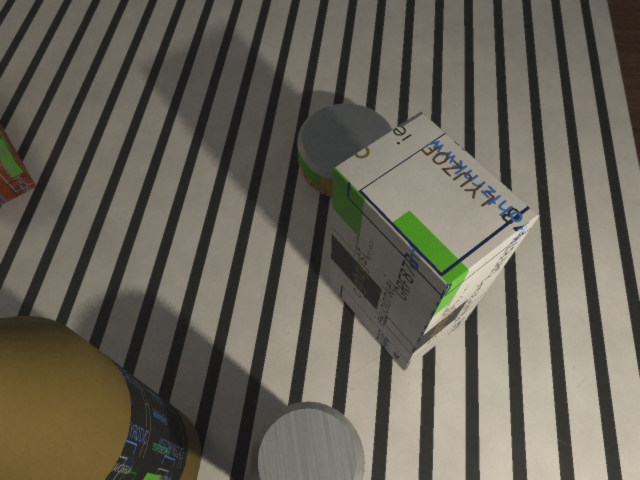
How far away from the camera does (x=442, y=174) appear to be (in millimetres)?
280

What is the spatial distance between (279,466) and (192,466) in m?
0.13

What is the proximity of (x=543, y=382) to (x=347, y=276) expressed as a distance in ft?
0.54

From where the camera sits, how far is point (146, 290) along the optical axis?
0.42 metres

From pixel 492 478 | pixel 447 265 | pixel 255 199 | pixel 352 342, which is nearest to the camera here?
pixel 447 265

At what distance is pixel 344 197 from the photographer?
0.29 metres

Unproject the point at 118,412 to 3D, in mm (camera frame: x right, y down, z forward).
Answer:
(-84, 72, 219)

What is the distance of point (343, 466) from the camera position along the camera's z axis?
0.24m

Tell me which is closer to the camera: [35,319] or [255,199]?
[35,319]

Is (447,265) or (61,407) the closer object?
(61,407)

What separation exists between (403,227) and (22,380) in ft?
0.58

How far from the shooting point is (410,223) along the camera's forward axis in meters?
0.27

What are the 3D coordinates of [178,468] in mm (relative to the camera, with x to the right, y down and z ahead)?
(-84, 136, 313)

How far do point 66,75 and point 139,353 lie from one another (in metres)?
0.31

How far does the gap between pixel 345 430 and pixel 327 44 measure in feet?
1.40

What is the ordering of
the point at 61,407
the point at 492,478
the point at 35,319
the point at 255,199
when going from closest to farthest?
the point at 61,407, the point at 35,319, the point at 492,478, the point at 255,199

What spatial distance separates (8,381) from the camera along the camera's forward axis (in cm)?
16.9

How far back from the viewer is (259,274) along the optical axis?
1.411 feet

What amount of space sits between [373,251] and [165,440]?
15.4 cm

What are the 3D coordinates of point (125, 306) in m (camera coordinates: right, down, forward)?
(-0.155, 0.053, 0.418)

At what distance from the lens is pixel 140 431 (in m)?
0.24

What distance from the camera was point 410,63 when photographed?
54.0cm

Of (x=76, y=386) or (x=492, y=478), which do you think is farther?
(x=492, y=478)
